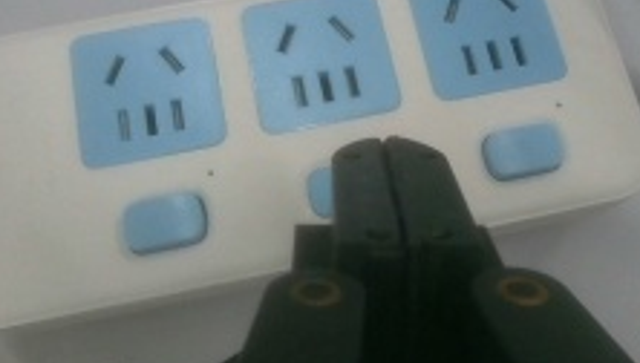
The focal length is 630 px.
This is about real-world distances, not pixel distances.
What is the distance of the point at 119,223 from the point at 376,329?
8.2cm

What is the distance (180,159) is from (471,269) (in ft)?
0.279

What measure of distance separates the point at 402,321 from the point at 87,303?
3.38 inches

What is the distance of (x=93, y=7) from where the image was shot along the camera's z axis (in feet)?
0.606

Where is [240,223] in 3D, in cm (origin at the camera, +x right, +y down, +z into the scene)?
(-1.8, 0.9, 14.3)

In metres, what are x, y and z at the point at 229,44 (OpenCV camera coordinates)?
(-0.022, -0.033, 0.151)

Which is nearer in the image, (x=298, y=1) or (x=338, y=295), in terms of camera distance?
(x=338, y=295)

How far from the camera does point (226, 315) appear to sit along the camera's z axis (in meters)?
0.171

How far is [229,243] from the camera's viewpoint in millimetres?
142

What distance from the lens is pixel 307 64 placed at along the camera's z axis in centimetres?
15.0

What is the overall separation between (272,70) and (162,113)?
1.09 inches

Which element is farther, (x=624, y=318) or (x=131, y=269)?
(x=624, y=318)

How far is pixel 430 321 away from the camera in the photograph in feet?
0.263

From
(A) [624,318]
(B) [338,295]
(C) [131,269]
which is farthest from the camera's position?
(A) [624,318]

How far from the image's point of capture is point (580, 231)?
0.176 metres

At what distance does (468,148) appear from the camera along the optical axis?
0.481 ft

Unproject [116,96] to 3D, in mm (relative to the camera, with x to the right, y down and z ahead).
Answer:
(-48, -20, 148)

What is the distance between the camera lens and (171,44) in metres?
0.151

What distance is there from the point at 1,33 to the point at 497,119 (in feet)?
0.471

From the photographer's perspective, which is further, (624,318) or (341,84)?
(624,318)

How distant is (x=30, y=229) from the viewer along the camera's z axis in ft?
0.467

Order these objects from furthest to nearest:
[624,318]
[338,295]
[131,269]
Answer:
[624,318]
[131,269]
[338,295]

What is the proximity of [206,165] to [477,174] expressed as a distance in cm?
6.3
